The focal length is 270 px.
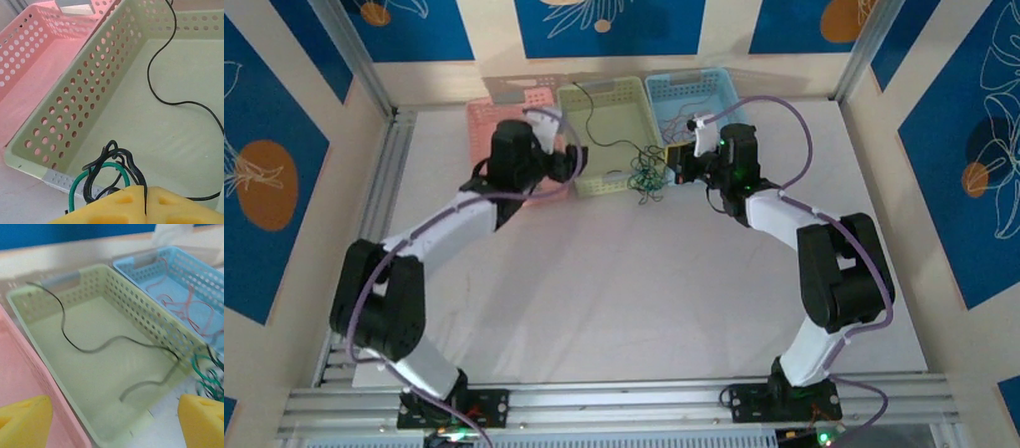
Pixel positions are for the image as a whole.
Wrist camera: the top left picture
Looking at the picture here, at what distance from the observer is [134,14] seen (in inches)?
15.66

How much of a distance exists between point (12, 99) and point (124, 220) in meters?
0.445

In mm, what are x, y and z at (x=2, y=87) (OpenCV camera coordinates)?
(-189, -43, 489)

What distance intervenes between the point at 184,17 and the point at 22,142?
0.875 ft

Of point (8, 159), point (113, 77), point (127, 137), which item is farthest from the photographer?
point (113, 77)

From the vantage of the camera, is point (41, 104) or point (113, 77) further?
point (113, 77)

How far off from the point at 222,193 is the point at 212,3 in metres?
0.266

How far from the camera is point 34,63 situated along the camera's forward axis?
20.98 inches

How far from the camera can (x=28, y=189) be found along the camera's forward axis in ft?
1.122

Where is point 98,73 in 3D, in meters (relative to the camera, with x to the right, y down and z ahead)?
(-0.017, -0.051, 0.357)

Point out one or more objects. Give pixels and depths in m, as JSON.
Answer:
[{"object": "green basket", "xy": [131, 87], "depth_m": 0.377}]

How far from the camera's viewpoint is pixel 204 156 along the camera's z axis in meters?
0.265

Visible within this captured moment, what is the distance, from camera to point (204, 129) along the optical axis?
28.4 cm

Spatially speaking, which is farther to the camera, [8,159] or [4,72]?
[4,72]

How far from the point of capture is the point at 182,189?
25.5 centimetres

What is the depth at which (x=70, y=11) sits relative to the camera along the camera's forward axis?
486 millimetres

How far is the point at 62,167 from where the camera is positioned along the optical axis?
32.5 cm

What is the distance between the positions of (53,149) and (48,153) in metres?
0.011
